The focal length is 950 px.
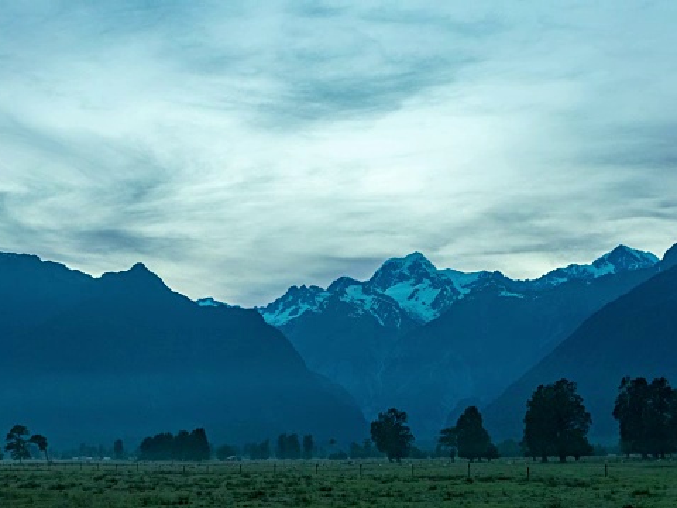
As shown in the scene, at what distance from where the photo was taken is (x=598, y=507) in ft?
204

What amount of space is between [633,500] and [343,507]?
20.7 metres

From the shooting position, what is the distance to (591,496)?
7239cm

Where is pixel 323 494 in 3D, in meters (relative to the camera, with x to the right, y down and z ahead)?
(-1.24, 20.04, 78.92)

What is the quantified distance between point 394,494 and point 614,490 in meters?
18.1

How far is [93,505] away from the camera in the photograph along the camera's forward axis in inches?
2692

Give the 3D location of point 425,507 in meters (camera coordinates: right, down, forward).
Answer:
(5.90, 17.25, 64.62)

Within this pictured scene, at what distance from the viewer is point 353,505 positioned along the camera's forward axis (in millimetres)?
66009

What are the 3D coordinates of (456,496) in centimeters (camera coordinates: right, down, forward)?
(930, 1913, 7503)

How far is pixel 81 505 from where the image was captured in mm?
68678

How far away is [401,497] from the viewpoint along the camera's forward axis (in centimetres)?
7442

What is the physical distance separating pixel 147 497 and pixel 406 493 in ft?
70.1

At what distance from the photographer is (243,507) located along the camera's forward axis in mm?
66179

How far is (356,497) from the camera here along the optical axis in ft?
246

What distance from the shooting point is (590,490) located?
262 ft
